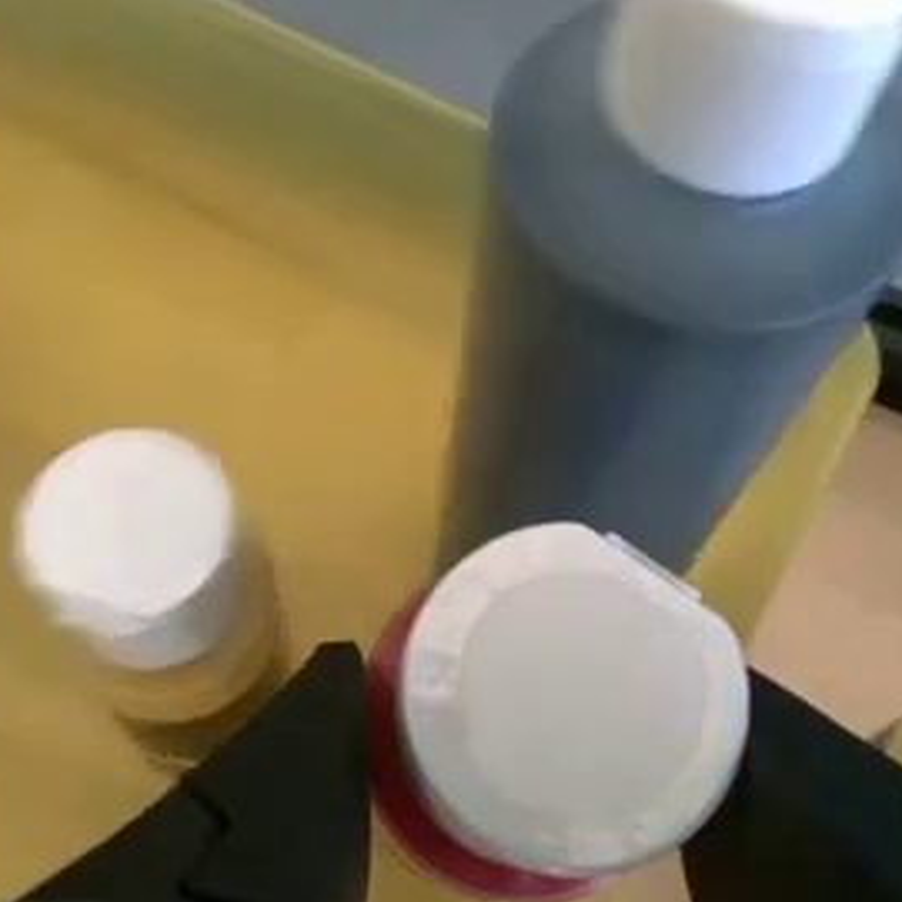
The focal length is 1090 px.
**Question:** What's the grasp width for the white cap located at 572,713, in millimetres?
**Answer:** I'd put it at 26mm.

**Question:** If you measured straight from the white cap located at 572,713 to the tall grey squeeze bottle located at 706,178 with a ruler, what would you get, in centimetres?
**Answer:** approx 5.8cm

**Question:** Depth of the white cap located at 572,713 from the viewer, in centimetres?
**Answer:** 8.2cm or so.

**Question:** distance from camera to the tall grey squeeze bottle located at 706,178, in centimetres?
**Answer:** That's 10.9cm.

